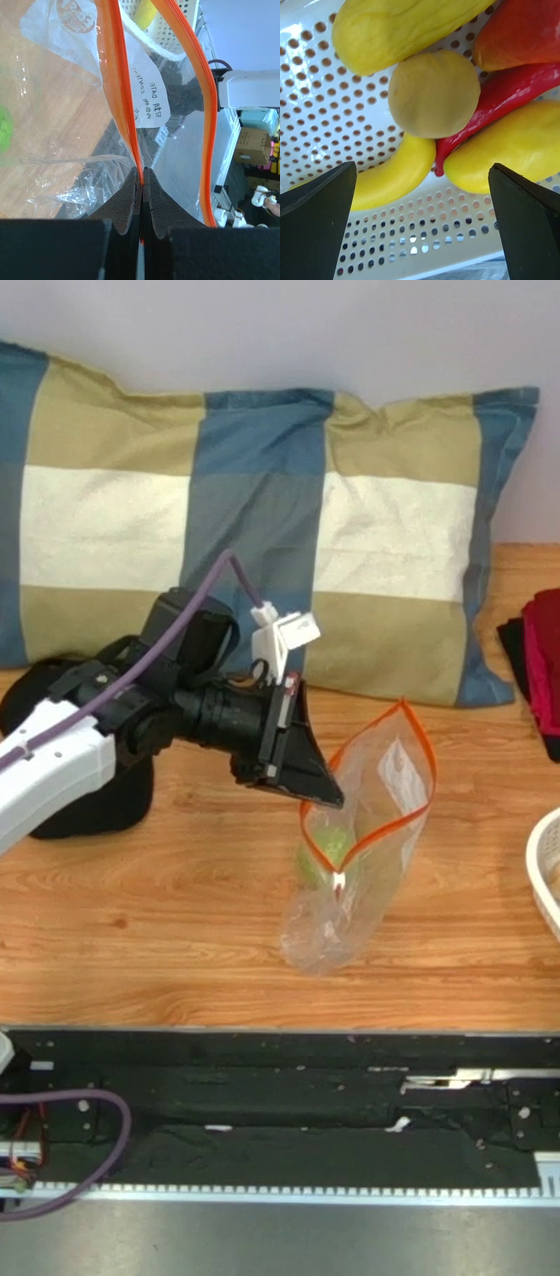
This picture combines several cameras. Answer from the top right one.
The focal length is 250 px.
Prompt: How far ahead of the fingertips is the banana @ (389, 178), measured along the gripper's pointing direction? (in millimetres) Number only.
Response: 29

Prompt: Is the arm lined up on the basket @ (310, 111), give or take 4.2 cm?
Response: no

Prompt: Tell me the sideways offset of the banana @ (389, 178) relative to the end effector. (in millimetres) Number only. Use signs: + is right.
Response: -27

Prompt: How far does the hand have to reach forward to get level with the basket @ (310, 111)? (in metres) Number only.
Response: 0.071

